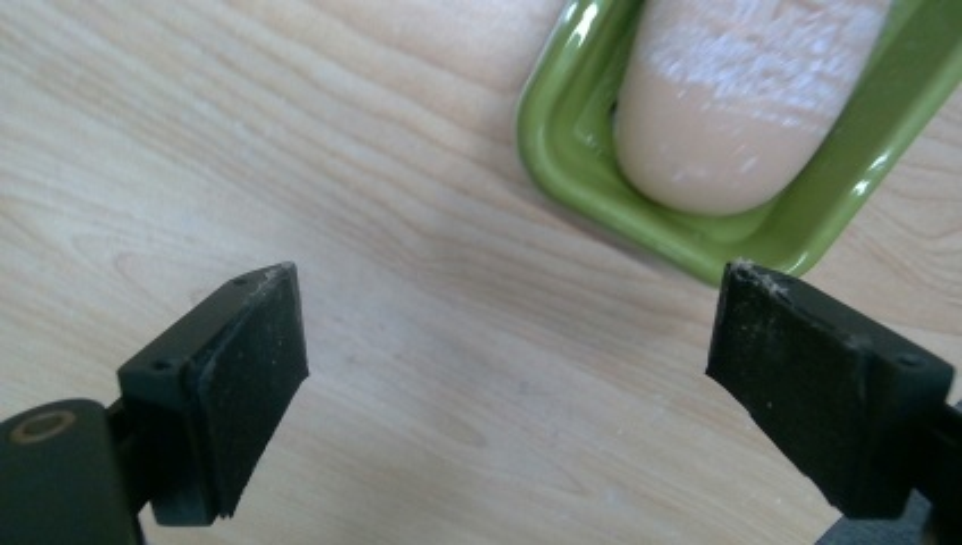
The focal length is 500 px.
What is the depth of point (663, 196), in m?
0.136
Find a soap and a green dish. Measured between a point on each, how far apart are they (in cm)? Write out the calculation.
Soap: pixel (743, 71), depth ≈ 11.9 cm
Green dish: pixel (783, 232), depth ≈ 14.7 cm
Difference in the image plane ≈ 4.6 cm
Depth difference = 14.7 − 11.9 = 2.8 cm
Straight-line distance = √(difference in the image plane² + depth difference²) = √(4.6² + 2.8²) = 5.4 cm
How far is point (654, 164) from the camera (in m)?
0.131
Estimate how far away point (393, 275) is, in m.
0.178
